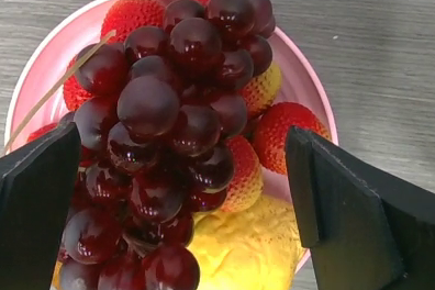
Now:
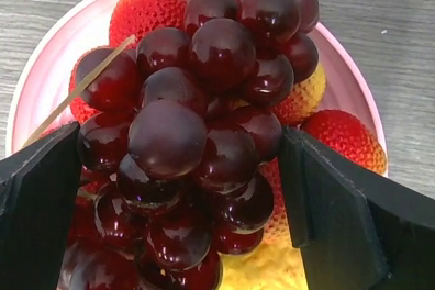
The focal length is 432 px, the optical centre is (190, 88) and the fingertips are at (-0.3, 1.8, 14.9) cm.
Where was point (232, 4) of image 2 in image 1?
[202, 10]
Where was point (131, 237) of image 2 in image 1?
[116, 197]
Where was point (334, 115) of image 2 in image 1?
[291, 106]
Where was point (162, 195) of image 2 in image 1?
[143, 156]
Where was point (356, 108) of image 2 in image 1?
[312, 102]
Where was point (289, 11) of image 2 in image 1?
[246, 11]
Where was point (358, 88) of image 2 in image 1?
[313, 85]
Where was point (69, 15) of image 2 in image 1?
[62, 25]
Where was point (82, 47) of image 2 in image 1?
[75, 52]
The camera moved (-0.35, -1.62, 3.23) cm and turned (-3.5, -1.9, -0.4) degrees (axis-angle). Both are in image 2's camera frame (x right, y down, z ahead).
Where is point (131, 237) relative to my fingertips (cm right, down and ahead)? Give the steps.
Match in image 1: (116, 197)
Lens distortion: small
Corrected for the turn = (116, 197) rotated by (3.5, 1.9, 0.4) degrees = (131, 168)
Disparity in y = 168 − 237 = -69 px
Pixels from centre = 168 − 88 = 80 px
Depth = (focal length × move down − pixels from centre × move ahead) ÷ disparity = (432 × (-1.62) − 80 × 3.23) ÷ (-69) = (-699.84 − 258.4) ÷ (-69) = -958.24 ÷ (-69) = 13.9 cm
Right of the camera = (x − centre x) × depth ÷ focal length = (131 − 190) × 13.9 ÷ 432 = -1.9 cm
Down from the camera = (y − centre y) × depth ÷ focal length = (237 − 88) × 13.9 ÷ 432 = 4.8 cm
From the fingertips = (right, down, depth) − fingertips = (-1.9, 4.8, 13.9) − (-0.3, 1.8, 14.9) = (-1.6, 3.0, -1.0) cm
If I closed now, would that point be between the fingertips? maybe
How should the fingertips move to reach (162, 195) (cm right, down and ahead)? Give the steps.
Match in image 1: (143, 156)
Lens distortion: small
Corrected for the turn = (143, 156) rotated by (3.5, 1.9, 0.4) degrees = (157, 129)
Disparity in y = 129 − 195 = -66 px
Pixels from centre = 129 − 88 = 41 px
Depth = (focal length × move down − pixels from centre × move ahead) ÷ disparity = (432 × (-1.62) − 41 × 3.23) ÷ (-66) = (-699.84 − 132.43) ÷ (-66) = -832.27 ÷ (-66) = 12.6 cm
Right of the camera = (x − centre x) × depth ÷ focal length = (162 − 190) × 12.6 ÷ 432 = -0.8 cm
Down from the camera = (y − centre y) × depth ÷ focal length = (195 − 88) × 12.6 ÷ 432 = 3.1 cm
From the fingertips = (right, down, depth) − fingertips = (-0.8, 3.1, 12.6) − (-0.3, 1.8, 14.9) = (-0.5, 1.3, -2.3) cm
If I closed now, would that point be between the fingertips? maybe
